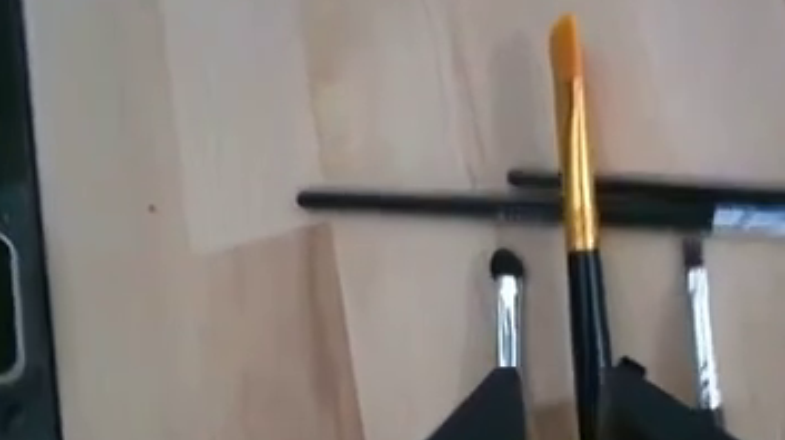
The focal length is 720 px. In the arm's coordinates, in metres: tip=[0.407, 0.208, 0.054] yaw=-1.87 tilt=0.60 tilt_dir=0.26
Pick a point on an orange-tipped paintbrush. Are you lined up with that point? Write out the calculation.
Orange-tipped paintbrush: at (570, 161)
Spot straight below the gripper: (635, 384)
Error right in the picture ≈ -0.012 m
Error up in the picture ≈ 0.049 m
Picture right, in the arm's axes = (cos(yaw), sin(yaw)) = (cos(-1.87), sin(-1.87)) = (-0.295, -0.956)
Picture up, in the arm's axes = (-sin(yaw), cos(yaw)) = (0.956, -0.295)
Move = error right × picture right + error up × picture up = -0.012 × (-0.295, -0.956) + 0.049 × (0.956, -0.295) = (0.050, -0.003) m
Target = tip + move = (0.407, 0.208) + (0.050, -0.003) = (0.457, 0.205) m
Length of the move = √(0.050² + (-0.003)²) = 0.050 m
Lined up (within 0.02 m)? 0.050 ≥ 0.02, so no
